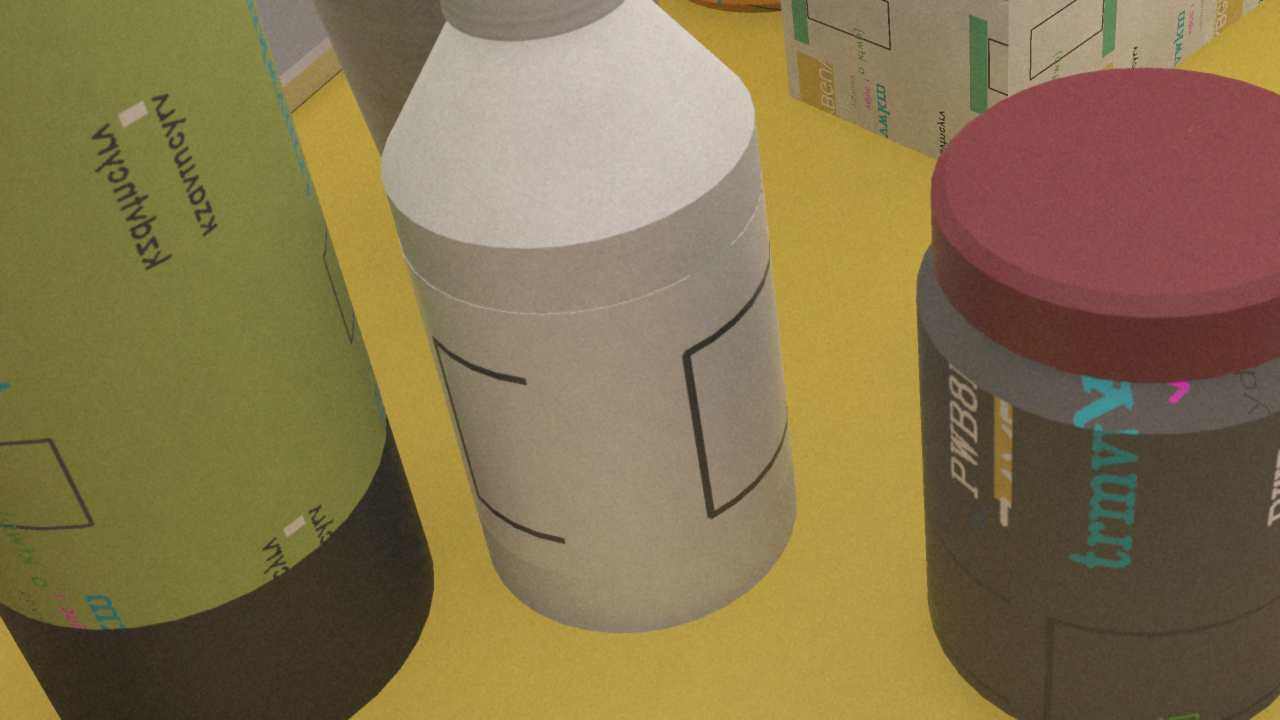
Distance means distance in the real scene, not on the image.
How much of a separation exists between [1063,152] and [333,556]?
13.5cm

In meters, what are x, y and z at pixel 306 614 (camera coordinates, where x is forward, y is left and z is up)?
(0.281, 0.056, -0.043)

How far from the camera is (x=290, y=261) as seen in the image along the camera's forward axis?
25.4 centimetres

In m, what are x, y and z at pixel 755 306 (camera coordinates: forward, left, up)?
(0.277, -0.019, 0.009)

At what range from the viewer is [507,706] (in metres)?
0.30

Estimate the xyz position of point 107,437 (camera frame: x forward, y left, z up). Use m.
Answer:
(0.243, 0.078, -0.011)

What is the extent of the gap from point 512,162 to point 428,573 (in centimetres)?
10.1

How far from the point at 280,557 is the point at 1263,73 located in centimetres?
27.7

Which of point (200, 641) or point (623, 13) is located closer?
point (623, 13)

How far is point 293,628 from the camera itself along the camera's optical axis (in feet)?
0.92

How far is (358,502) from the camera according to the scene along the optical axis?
284mm

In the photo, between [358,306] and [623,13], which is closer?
[623,13]

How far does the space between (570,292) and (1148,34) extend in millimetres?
213

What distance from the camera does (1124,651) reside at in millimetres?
250

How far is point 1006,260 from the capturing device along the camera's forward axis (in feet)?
0.73

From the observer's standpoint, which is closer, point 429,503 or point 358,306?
point 429,503

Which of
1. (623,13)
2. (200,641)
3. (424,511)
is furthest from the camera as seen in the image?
(424,511)

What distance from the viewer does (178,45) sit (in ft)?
0.73

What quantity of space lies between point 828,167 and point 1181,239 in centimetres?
19.4

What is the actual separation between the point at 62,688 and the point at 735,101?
15.3cm

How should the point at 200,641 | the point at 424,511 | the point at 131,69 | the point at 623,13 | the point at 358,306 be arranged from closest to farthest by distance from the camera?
1. the point at 131,69
2. the point at 623,13
3. the point at 200,641
4. the point at 424,511
5. the point at 358,306

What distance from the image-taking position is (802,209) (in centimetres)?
39.8

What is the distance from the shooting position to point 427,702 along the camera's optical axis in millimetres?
300
